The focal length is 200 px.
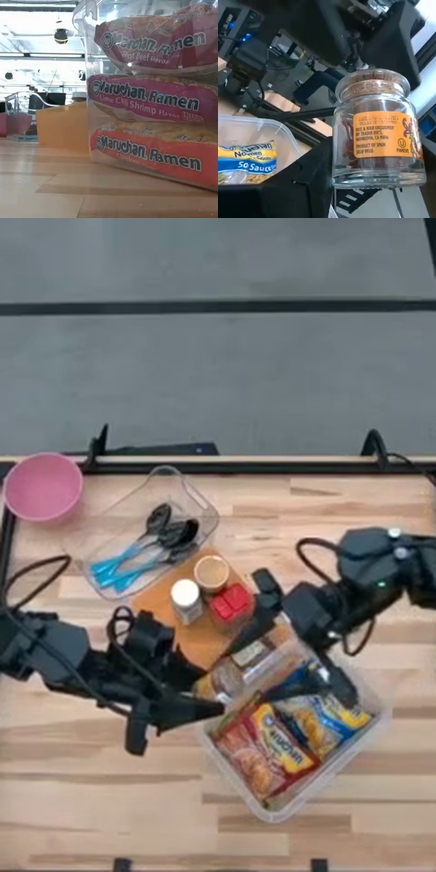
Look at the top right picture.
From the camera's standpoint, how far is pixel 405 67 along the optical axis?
0.445 feet

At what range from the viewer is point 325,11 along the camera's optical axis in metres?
0.09

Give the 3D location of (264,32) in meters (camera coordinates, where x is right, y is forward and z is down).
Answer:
(-0.153, 0.524, -0.193)

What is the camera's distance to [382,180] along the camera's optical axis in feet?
0.23

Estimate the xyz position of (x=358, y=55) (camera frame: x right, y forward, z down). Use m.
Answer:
(0.030, 0.180, -0.050)

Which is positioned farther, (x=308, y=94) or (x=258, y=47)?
(x=308, y=94)

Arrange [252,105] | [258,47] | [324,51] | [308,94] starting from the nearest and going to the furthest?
[324,51] → [258,47] → [252,105] → [308,94]

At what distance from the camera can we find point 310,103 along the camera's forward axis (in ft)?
8.37

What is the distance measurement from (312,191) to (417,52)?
55.4 centimetres

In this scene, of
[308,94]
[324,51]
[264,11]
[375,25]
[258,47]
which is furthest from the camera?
[308,94]

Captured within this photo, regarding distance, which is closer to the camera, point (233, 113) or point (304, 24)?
point (304, 24)

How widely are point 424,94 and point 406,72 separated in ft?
13.70

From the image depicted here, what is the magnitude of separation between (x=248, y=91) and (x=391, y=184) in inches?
24.04

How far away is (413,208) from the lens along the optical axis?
2.27m

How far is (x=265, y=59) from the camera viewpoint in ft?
1.78

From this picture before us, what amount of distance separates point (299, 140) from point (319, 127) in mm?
130

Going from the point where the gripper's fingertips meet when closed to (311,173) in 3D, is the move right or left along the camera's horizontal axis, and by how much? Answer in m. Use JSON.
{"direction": "left", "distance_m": 0.033}

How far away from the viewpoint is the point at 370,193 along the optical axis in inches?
27.59

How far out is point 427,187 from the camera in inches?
3.02

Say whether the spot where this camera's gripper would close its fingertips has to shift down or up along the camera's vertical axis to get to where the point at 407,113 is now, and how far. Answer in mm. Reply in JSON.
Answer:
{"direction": "up", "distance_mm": 18}

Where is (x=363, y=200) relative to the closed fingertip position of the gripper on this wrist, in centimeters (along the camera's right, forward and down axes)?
(11.0, 61.1, 32.5)

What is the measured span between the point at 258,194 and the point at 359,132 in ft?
0.16

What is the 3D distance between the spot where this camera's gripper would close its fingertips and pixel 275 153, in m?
0.28

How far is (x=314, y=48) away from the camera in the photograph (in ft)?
0.32

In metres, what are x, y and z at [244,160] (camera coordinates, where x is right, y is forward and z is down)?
(-0.115, 0.296, 0.073)

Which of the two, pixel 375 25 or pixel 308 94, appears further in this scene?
pixel 308 94

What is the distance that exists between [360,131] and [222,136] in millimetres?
300
